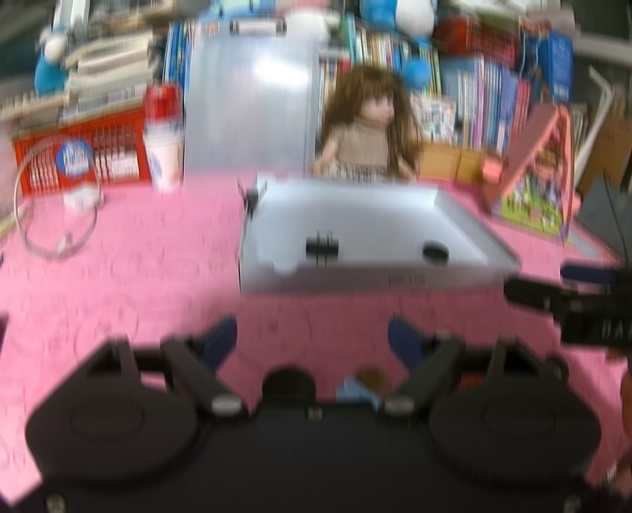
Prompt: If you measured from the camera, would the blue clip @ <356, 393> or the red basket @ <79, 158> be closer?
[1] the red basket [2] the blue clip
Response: 2

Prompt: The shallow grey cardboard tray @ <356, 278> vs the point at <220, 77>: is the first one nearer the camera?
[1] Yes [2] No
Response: 1

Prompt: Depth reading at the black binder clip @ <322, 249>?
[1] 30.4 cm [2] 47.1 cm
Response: 1

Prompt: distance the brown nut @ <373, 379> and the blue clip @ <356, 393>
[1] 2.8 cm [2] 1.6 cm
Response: 2

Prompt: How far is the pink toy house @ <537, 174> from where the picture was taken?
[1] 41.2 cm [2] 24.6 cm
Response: 1

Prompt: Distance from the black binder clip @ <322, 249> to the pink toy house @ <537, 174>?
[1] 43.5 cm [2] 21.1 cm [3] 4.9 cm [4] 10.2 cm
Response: 1

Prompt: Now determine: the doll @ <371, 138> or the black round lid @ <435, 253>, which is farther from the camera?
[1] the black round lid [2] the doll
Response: 2

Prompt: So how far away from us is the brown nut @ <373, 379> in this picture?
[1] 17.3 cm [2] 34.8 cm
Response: 1

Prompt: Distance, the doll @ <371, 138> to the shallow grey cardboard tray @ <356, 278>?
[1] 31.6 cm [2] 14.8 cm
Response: 1

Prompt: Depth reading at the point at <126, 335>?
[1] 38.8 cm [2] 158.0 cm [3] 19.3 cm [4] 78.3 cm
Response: 3

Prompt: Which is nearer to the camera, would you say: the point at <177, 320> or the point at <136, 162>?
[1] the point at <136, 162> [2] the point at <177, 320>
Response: 2

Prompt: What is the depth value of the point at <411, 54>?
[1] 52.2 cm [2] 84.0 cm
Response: 1

